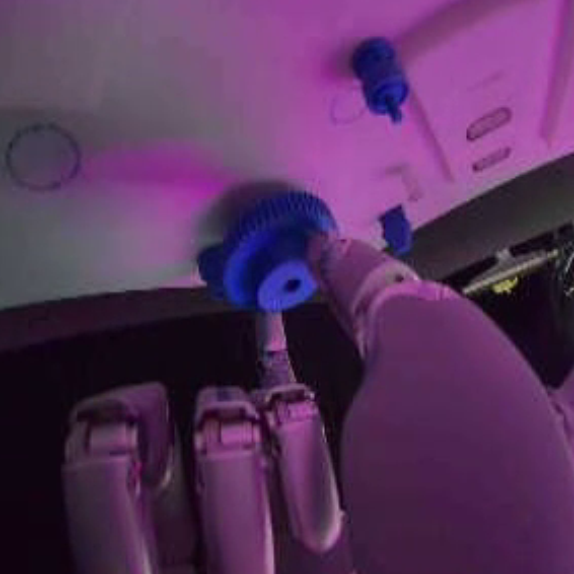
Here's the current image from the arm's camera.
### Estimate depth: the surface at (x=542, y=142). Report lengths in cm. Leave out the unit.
11.9

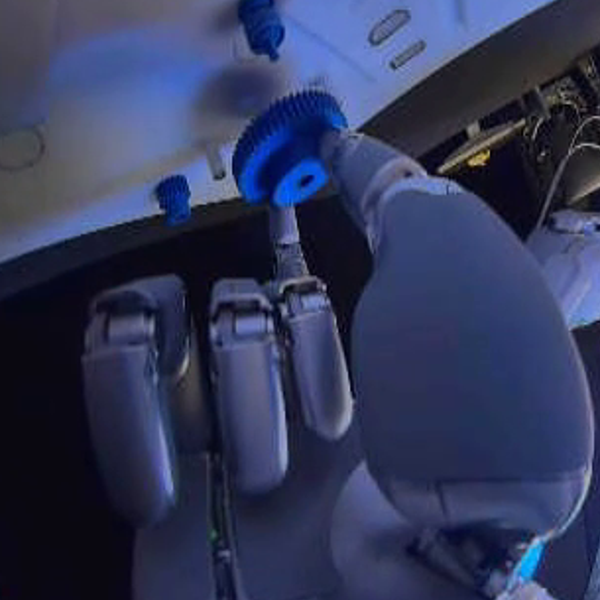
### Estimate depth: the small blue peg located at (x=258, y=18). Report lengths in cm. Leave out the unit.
6.9

